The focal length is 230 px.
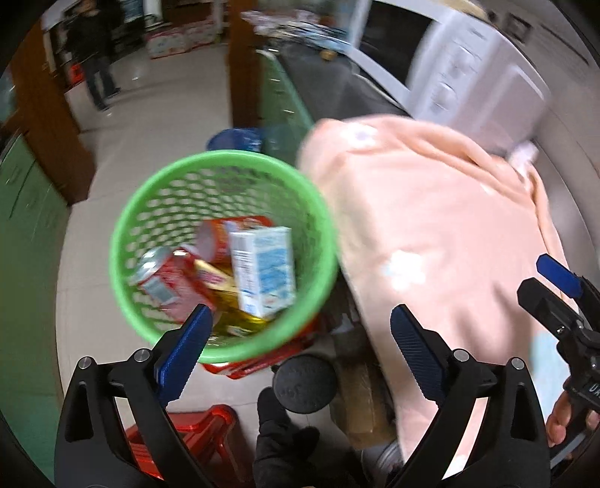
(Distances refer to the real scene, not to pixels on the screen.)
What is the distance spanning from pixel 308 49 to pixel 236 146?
2.210 ft

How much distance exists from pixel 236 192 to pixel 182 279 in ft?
0.548

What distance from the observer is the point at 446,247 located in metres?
0.228

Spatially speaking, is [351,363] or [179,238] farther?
[351,363]

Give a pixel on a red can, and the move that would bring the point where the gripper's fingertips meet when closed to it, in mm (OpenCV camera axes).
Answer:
(161,278), offset (-153, 4, 87)

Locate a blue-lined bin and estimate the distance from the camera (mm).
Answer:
(236, 139), 1043 mm

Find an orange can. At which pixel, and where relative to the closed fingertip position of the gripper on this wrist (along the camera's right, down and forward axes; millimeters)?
(218, 237), offset (-105, -42, 146)

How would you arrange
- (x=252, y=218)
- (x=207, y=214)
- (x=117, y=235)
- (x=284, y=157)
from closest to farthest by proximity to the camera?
(x=117, y=235) → (x=252, y=218) → (x=207, y=214) → (x=284, y=157)

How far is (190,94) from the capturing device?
1.599 m

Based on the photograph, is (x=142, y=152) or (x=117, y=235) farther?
(x=142, y=152)

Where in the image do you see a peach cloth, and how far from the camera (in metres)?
(431, 233), 0.232 metres

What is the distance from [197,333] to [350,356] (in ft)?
2.367

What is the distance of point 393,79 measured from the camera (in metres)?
0.355

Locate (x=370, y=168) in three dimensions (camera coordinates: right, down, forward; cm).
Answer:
(8.3, -9.0, 26.4)

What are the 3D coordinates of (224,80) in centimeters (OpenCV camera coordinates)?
(-75.7, -158.1, 175.8)

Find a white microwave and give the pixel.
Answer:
[469,75]

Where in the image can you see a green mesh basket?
(150, 210)

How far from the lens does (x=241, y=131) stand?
1020 mm

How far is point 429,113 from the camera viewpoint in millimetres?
302

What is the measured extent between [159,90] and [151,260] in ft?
8.128

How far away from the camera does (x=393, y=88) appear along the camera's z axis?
365 millimetres

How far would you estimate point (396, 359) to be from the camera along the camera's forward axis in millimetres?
199

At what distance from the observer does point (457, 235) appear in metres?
0.240
